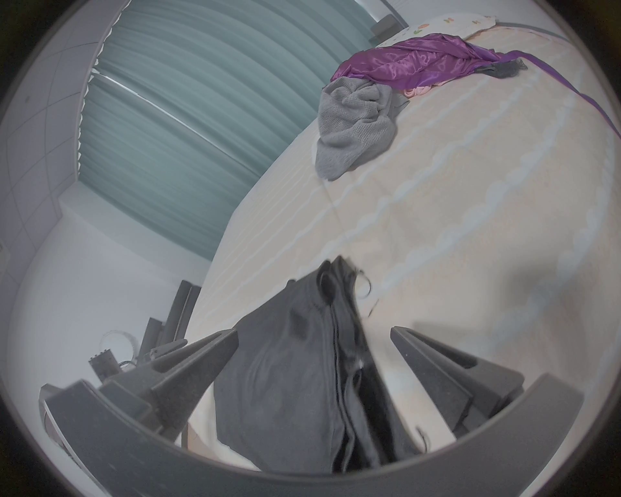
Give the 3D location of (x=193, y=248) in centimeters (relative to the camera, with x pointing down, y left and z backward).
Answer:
(0.1, 173.9, -219.7)

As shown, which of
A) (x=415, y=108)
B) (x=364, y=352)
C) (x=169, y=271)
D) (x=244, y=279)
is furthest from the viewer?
(x=169, y=271)

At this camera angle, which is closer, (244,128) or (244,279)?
(244,279)

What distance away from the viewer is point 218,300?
0.48 metres

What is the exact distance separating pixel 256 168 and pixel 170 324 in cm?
208.6

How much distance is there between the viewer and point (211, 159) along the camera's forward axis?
133.6cm

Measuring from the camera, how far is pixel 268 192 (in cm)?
68.5

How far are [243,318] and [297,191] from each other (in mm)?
308

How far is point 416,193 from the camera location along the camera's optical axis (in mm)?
148

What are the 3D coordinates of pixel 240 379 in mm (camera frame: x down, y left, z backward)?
(186, 100, -193)

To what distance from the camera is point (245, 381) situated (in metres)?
0.18

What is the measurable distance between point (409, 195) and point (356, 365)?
0.541ft

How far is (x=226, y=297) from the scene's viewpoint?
0.44 meters

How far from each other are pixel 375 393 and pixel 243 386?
0.18m

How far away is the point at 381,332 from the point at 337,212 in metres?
0.17

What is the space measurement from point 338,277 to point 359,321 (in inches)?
1.69

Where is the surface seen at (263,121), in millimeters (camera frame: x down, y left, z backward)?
(-1051, 385, -1161)

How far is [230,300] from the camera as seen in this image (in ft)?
1.29

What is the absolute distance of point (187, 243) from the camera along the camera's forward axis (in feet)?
6.91

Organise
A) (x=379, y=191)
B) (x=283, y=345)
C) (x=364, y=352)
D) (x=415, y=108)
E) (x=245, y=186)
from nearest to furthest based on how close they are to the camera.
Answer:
1. (x=364, y=352)
2. (x=283, y=345)
3. (x=379, y=191)
4. (x=415, y=108)
5. (x=245, y=186)

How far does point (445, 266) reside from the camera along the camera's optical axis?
103 mm

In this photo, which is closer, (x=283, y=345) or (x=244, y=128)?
(x=283, y=345)

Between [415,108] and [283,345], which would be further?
[415,108]
